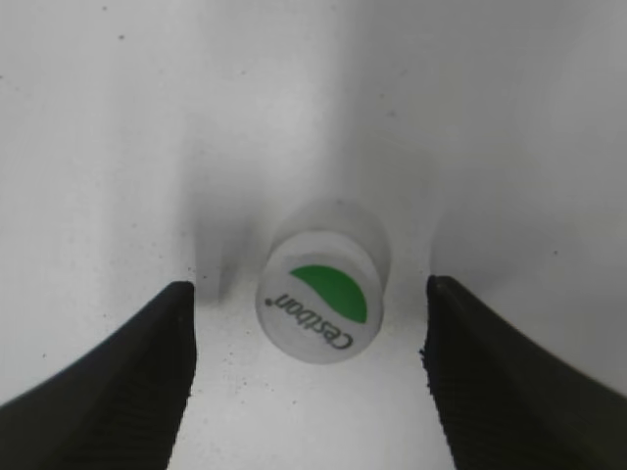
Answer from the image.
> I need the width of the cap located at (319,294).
2.9 cm.
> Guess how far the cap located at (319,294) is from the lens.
10.9 cm.
